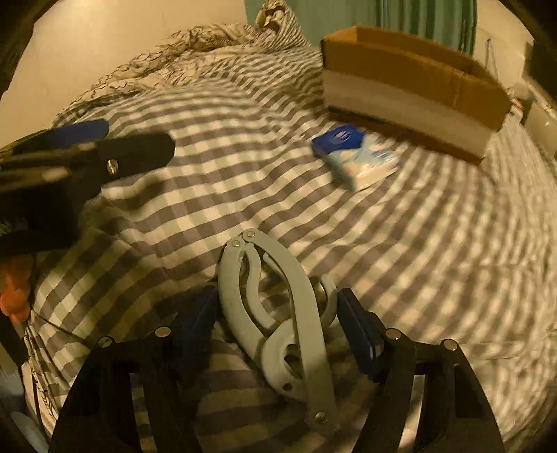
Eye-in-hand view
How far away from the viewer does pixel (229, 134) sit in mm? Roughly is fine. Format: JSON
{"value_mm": 168}
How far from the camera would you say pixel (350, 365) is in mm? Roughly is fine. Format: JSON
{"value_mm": 91}
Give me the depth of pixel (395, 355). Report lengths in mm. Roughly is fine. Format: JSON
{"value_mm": 58}
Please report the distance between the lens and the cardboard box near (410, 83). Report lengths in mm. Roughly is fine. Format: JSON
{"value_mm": 142}
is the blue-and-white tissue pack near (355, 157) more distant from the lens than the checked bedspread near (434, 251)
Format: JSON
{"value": true}
